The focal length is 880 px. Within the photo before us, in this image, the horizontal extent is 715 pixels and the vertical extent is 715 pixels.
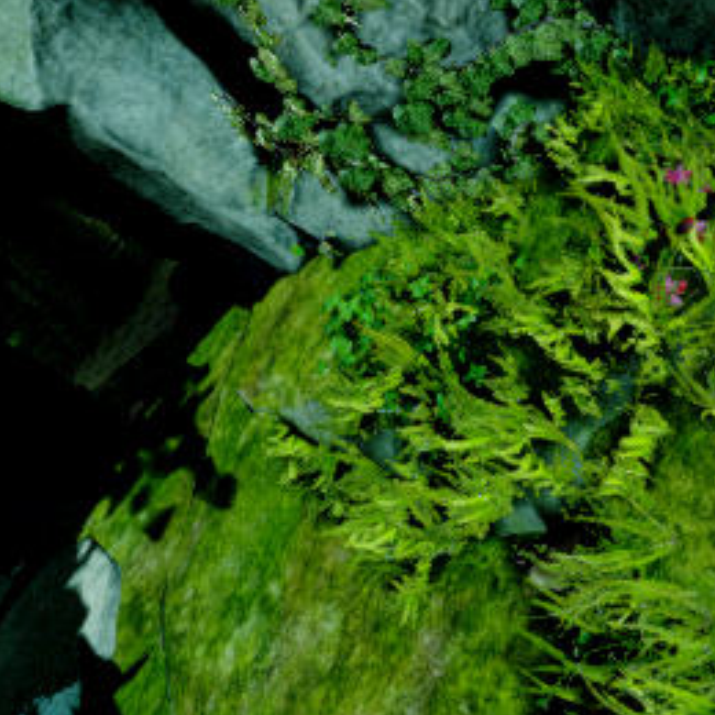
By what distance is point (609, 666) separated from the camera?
7.89 ft

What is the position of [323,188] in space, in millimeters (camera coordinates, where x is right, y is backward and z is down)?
(-194, -4657, -919)

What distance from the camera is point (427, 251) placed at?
4.37 m

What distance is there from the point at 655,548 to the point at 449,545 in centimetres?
119

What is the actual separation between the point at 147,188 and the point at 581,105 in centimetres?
282

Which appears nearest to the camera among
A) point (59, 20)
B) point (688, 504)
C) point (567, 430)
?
point (688, 504)

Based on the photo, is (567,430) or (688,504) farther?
(567,430)

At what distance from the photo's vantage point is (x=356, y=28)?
150 inches

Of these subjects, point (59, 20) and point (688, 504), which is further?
point (59, 20)

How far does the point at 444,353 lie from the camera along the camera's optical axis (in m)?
3.91

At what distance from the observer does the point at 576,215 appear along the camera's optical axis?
396 centimetres

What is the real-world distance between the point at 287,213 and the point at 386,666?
7.76 ft

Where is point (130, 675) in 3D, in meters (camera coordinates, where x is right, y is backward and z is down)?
(-1.61, -6.39, 2.13)

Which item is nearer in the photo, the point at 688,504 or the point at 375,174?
the point at 688,504

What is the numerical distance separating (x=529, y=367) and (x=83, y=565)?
5.44m

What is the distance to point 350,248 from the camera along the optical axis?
5.12 meters

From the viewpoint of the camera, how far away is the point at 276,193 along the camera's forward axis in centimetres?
520

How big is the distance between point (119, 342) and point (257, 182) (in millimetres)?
29956

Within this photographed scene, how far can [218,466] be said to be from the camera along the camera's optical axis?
680 cm

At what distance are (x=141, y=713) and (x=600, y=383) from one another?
3.88 metres

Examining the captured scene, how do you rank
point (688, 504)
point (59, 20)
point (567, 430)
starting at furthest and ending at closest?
point (59, 20)
point (567, 430)
point (688, 504)

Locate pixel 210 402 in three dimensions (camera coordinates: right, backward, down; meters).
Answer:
(-1.41, -8.31, 0.38)

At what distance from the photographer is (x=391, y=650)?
4.16 m
